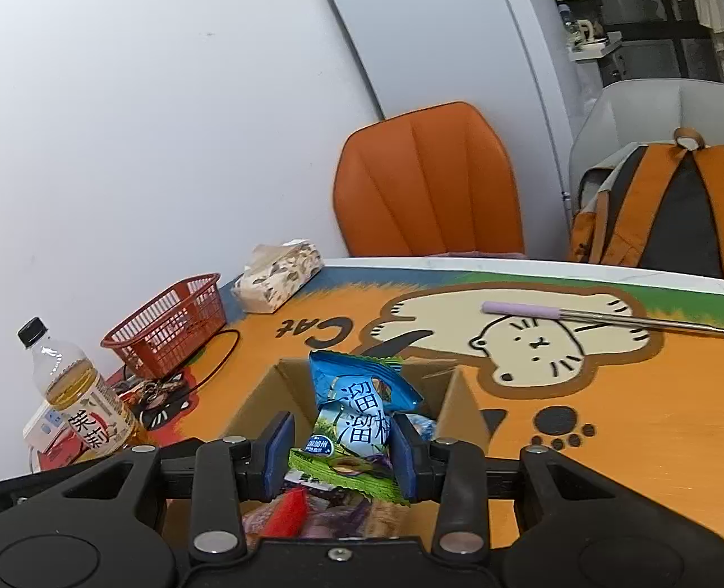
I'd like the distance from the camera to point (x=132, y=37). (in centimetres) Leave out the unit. 66.6
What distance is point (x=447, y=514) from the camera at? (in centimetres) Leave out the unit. 6.5
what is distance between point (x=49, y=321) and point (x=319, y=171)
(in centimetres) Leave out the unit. 73.7
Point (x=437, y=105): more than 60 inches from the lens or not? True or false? False.
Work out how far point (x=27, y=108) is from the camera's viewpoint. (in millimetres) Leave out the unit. 538
